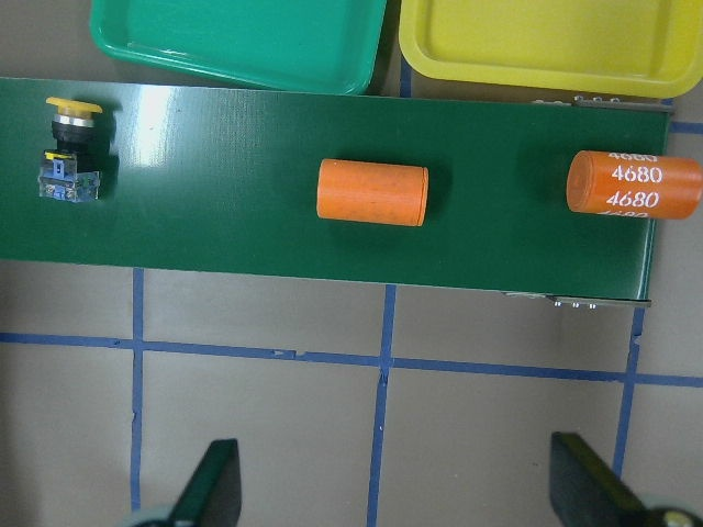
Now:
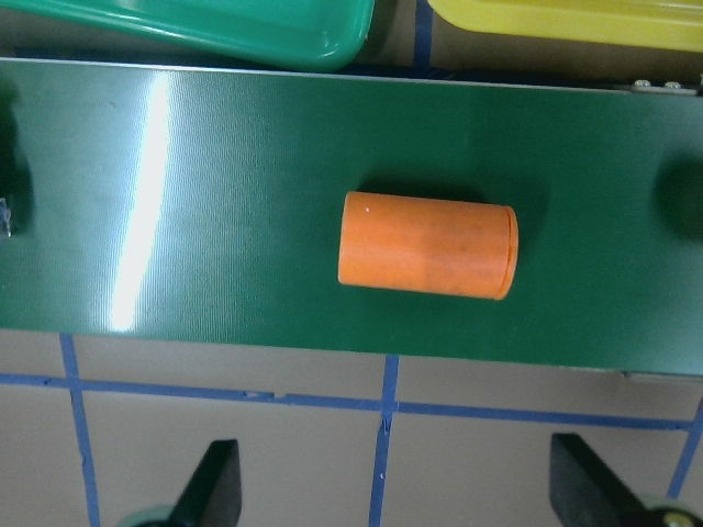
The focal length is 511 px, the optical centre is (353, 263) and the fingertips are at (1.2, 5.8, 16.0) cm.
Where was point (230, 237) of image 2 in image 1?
[248, 198]
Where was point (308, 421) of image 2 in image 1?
[321, 375]
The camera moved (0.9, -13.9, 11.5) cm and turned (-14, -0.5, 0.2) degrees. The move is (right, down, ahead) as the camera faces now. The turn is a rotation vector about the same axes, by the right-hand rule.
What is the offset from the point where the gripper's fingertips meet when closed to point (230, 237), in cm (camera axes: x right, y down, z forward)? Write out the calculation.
Same point in image 1: (248, 198)
Lens distortion: small
With the camera's turn undone = (248, 198) rotated by (14, 0.5, -0.2) degrees = (246, 65)
Parallax in y = 65 - 237 = -172 px
Pixels from centre = 65 - 263 = -198 px
Depth = (focal length * move down - pixels from centre * move ahead) / parallax = (511 * (-13.9) - (-198) * 11.5) / (-172) = (-7102.9 - (-2277)) / (-172) = -4825.9 / (-172) = 28.1 cm
Right of the camera = (x - centre x) * depth / focal length = (230 - 353) * 28.1 / 511 = -6.8 cm
Down from the camera = (y - centre y) * depth / focal length = (237 - 263) * 28.1 / 511 = -1.4 cm
From the fingertips = (right, down, depth) - fingertips = (-6.8, -1.4, 28.1) - (1.2, 5.8, 16.0) = (-8.0, -7.2, 12.1) cm
Would the fingertips close on that exact spot? no
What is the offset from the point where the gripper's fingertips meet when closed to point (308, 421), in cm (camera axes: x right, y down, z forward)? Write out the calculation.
Same point in image 1: (321, 375)
Lens distortion: small
With the camera's turn undone = (321, 375) rotated by (14, 0.5, -0.2) degrees = (326, 248)
Parallax in y = 248 - 421 = -173 px
Pixels from centre = 248 - 263 = -15 px
Depth = (focal length * move down - pixels from centre * move ahead) / parallax = (511 * (-13.9) - (-15) * 11.5) / (-173) = (-7102.9 - (-172.5)) / (-173) = -6930.4 / (-173) = 40.1 cm
Right of the camera = (x - centre x) * depth / focal length = (308 - 353) * 40.1 / 511 = -3.5 cm
Down from the camera = (y - centre y) * depth / focal length = (421 - 263) * 40.1 / 511 = 12.4 cm
From the fingertips = (right, down, depth) - fingertips = (-3.5, 12.4, 40.1) - (1.2, 5.8, 16.0) = (-4.7, 6.6, 24.1) cm
Would the fingertips close on that exact spot? no
